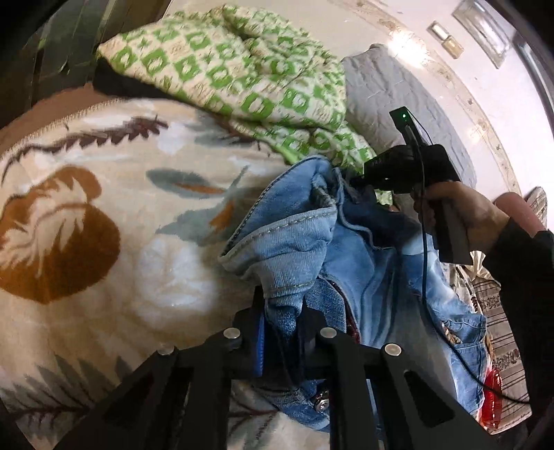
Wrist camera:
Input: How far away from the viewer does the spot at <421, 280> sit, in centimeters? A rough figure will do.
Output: Depth: 21 centimeters.
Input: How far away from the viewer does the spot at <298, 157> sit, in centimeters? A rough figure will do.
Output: Depth: 32 centimeters.
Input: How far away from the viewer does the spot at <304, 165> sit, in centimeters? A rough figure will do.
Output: Depth: 18 centimeters.
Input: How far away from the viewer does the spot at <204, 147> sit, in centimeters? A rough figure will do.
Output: Depth: 25 centimeters.
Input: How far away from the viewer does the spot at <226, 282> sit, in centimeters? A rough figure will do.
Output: Depth: 15 centimeters.
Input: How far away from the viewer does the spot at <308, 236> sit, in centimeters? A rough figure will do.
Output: Depth: 11 centimeters.
